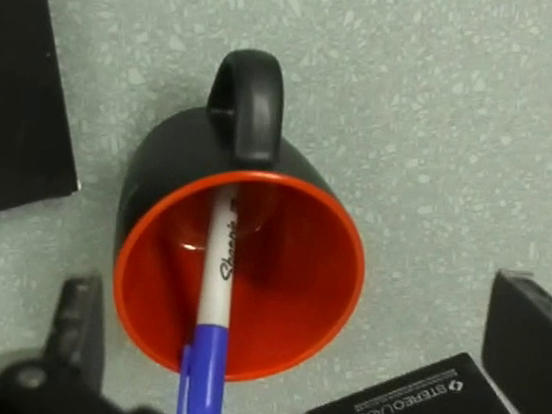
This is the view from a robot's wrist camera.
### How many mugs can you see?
One

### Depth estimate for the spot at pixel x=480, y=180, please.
I'd say 36.2 centimetres.

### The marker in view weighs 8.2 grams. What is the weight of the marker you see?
8.2 grams

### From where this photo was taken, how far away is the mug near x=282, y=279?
Roughly 30.1 centimetres from the viewpoint.

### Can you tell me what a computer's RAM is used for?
RAM temporarily holds the data and programs a computer is currently using.

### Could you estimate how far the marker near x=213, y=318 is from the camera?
I'd say 26.7 centimetres.

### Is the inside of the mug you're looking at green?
No, the inside of the mug is orange-red.

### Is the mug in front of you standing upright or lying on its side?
Lying on its side

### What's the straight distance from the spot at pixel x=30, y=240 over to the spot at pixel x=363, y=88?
It's about 16.4 centimetres.

